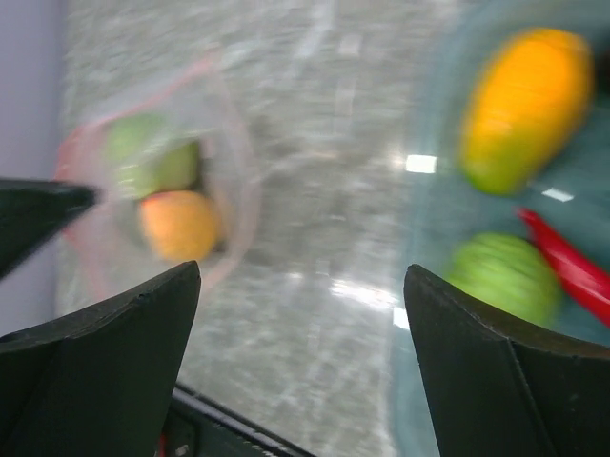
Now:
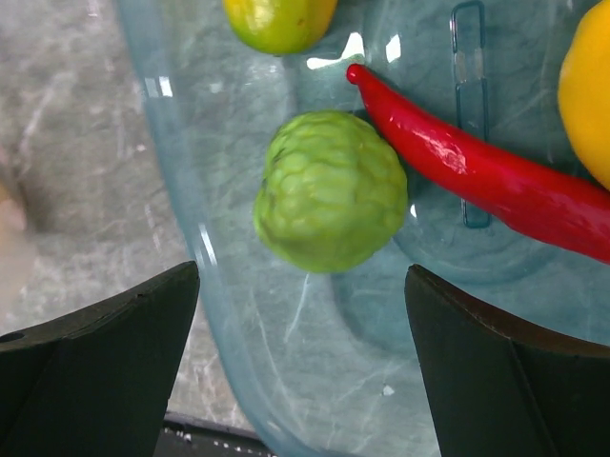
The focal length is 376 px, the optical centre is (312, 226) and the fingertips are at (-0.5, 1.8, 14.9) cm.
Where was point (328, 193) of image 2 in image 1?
[515, 289]
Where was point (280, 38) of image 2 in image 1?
[492, 184]
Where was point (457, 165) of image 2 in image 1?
[593, 289]
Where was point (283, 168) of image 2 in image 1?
[486, 267]
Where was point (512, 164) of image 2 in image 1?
out of view
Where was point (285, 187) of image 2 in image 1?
[486, 278]
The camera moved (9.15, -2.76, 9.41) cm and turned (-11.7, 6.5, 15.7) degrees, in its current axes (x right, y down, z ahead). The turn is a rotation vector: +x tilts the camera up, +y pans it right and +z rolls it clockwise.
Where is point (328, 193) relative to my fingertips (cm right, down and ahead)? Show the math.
In image 1: (515, 289)
Lens distortion: small
With the camera's turn undone = (515, 289) rotated by (11.7, -6.5, -15.7) degrees = (462, 163)
Parallax in x = 462 − 328 = 134 px
Pixels from centre = 462 − 312 = 150 px
Depth = (focal length × move right − pixels from centre × move ahead) ÷ parallax = (376 × 9.15 − 150 × 9.41) ÷ 134 = (3440.4 − 1411.5) ÷ 134 = 2028.9 ÷ 134 = 15.1 cm
Right of the camera = (x − centre x) × depth ÷ focal length = (328 − 312) × 15.1 ÷ 376 = 0.6 cm
Down from the camera = (y − centre y) × depth ÷ focal length = (193 − 226) × 15.1 ÷ 376 = -1.3 cm
Offset = (right, down, depth) − fingertips = (0.6, -1.3, 15.1) − (-0.5, 1.8, 14.9) = (1.1, -3.1, 0.2) cm
Is that point where the fingertips would close? no
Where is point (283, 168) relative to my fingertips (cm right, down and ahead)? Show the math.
In image 1: (486, 267)
Lens distortion: small
With the camera's turn undone = (486, 267) rotated by (11.7, -6.5, -15.7) degrees = (433, 149)
Parallax in x = 433 − 283 = 150 px
Pixels from centre = 433 − 312 = 121 px
Depth = (focal length × move right − pixels from centre × move ahead) ÷ parallax = (376 × 9.15 − 121 × 9.41) ÷ 150 = (3440.4 − 1138.61) ÷ 150 = 2301.79 ÷ 150 = 15.3 cm
Right of the camera = (x − centre x) × depth ÷ focal length = (283 − 312) × 15.3 ÷ 376 = -1.2 cm
Down from the camera = (y − centre y) × depth ÷ focal length = (168 − 226) × 15.3 ÷ 376 = -2.4 cm
Offset = (right, down, depth) − fingertips = (-1.2, -2.4, 15.3) − (-0.5, 1.8, 14.9) = (-0.7, -4.2, 0.4) cm
Is that point where the fingertips would close? no
